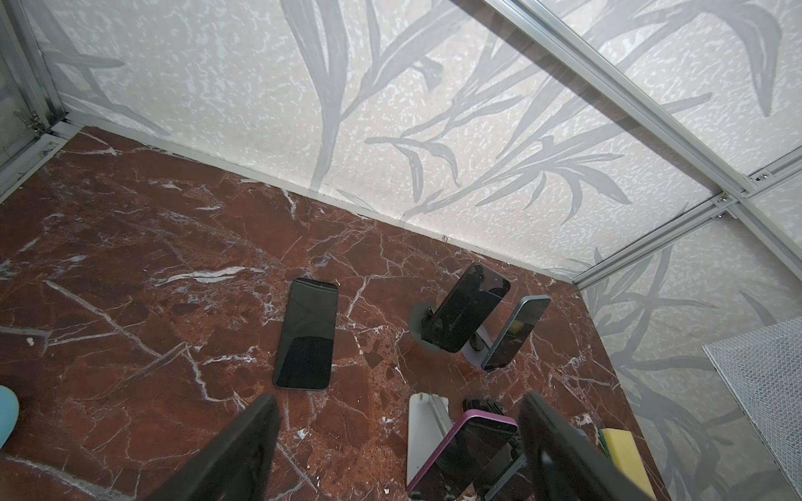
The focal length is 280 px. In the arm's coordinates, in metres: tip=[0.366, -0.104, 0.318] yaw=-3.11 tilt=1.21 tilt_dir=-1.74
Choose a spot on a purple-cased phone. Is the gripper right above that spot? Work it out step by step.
Purple-cased phone: at (477, 437)
Where the gripper would land: (265, 476)
Error right in the picture ≈ 0.191 m
Error up in the picture ≈ 0.027 m
Picture right, in the arm's axes = (cos(yaw), sin(yaw)) = (cos(-3.11), sin(-3.11)) = (-1.000, -0.032)
Picture up, in the arm's axes = (-sin(yaw), cos(yaw)) = (0.032, -1.000)
Move = error right × picture right + error up × picture up = 0.191 × (-1.000, -0.032) + 0.027 × (0.032, -1.000) = (-0.190, -0.033) m
Target = tip + move = (0.366, -0.104) + (-0.190, -0.033) = (0.176, -0.137) m
Distance to move = √((-0.190)² + (-0.033)²) = 0.193 m
Lined up (within 0.02 m)? 0.193 ≥ 0.02, so no
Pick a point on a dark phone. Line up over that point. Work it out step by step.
Dark phone: at (302, 371)
Where the gripper would land: (265, 476)
Error right in the picture ≈ 0.015 m
Error up in the picture ≈ 0.102 m
Picture right, in the arm's axes = (cos(yaw), sin(yaw)) = (cos(-3.11), sin(-3.11)) = (-1.000, -0.032)
Picture up, in the arm's axes = (-sin(yaw), cos(yaw)) = (0.032, -1.000)
Move = error right × picture right + error up × picture up = 0.015 × (-1.000, -0.032) + 0.102 × (0.032, -1.000) = (-0.012, -0.102) m
Target = tip + move = (0.366, -0.104) + (-0.012, -0.102) = (0.354, -0.206) m
Distance to move = √((-0.012)² + (-0.102)²) = 0.103 m
Already lined up (within 0.02 m)? 0.103 ≥ 0.02, so no
